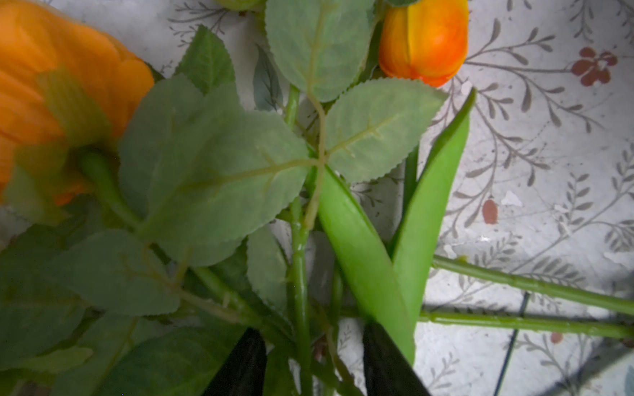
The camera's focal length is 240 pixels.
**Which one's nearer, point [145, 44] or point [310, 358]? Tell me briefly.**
Point [310, 358] is in front.

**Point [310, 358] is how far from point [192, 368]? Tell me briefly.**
About 4.2 centimeters.

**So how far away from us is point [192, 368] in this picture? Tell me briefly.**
That's 8.3 centimeters.

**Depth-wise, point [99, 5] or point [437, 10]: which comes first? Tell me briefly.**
It looks like point [437, 10] is nearer.

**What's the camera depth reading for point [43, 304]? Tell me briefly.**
Its depth is about 9.1 centimeters.

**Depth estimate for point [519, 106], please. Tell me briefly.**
That's 11.5 centimeters.

